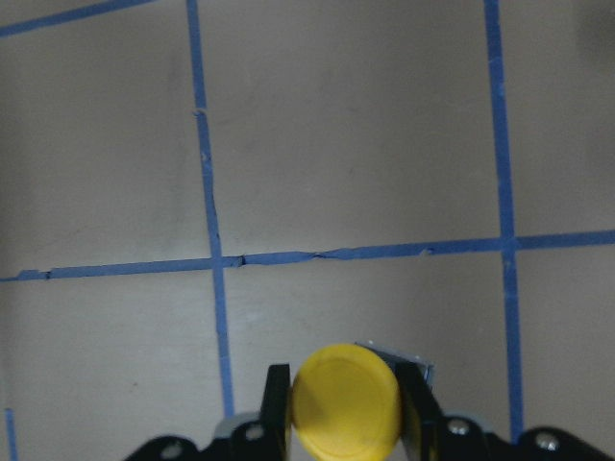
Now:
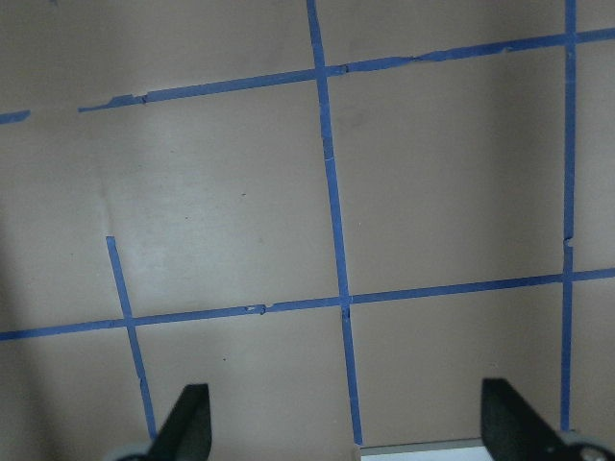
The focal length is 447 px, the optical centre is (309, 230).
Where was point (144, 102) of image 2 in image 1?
[48, 278]
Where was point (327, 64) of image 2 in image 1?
[223, 255]
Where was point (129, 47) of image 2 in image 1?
[38, 224]
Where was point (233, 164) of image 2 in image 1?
[127, 350]
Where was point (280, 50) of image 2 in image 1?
[177, 237]
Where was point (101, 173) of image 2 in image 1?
[7, 344]
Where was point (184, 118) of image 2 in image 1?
[84, 298]
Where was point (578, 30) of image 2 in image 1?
[517, 234]
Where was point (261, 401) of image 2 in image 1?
out of view
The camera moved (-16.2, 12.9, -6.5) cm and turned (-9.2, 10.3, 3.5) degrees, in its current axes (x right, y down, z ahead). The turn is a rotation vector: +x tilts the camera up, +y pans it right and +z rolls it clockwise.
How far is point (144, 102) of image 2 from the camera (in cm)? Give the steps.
Match in image 1: (48, 278)
Lens distortion: small
With the camera's turn undone = (48, 278) rotated by (9.2, -10.3, -3.5) degrees = (-69, 228)
Disparity in x = -69 - 144 = -213 px
Pixels from centre = -69 - 309 = -378 px
Depth = (focal length * move right - pixels from centre * move ahead) / disparity = (447 * (-16.2) - (-378) * (-6.5)) / (-213) = (-7241.4 - 2457) / (-213) = -9698.4 / (-213) = 45.5 cm
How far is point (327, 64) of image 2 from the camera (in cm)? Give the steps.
Match in image 1: (223, 255)
Lens distortion: small
With the camera's turn undone = (223, 255) rotated by (9.2, -10.3, -3.5) degrees = (135, 190)
Disparity in x = 135 - 327 = -192 px
Pixels from centre = 135 - 309 = -174 px
Depth = (focal length * move right - pixels from centre * move ahead) / disparity = (447 * (-16.2) - (-174) * (-6.5)) / (-192) = (-7241.4 - 1131) / (-192) = -8372.4 / (-192) = 43.6 cm
